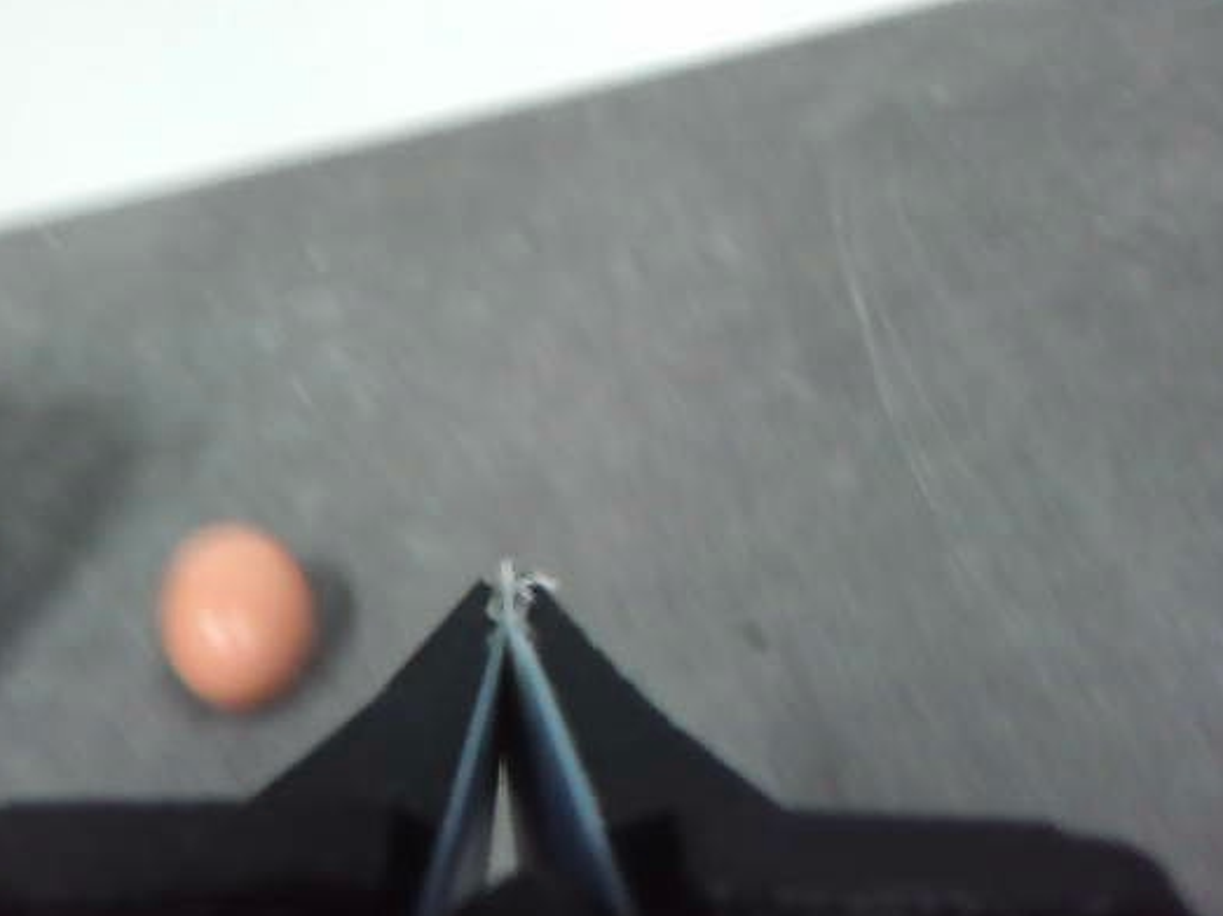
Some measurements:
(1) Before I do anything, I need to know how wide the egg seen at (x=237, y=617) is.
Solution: 4.9 centimeters.
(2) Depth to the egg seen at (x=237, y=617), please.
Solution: 30.3 centimeters.
